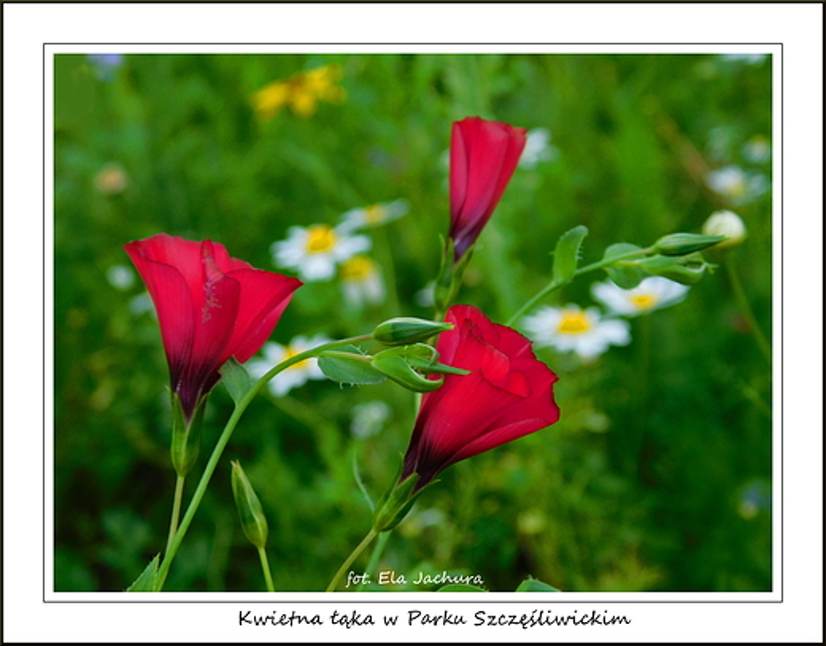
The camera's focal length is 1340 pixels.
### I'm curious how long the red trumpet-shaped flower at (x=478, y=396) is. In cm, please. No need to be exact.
4 cm

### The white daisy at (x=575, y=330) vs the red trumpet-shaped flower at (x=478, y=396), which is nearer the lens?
the red trumpet-shaped flower

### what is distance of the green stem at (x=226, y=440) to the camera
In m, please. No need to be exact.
0.26 m

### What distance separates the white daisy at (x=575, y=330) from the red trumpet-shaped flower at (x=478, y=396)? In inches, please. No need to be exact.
9 in

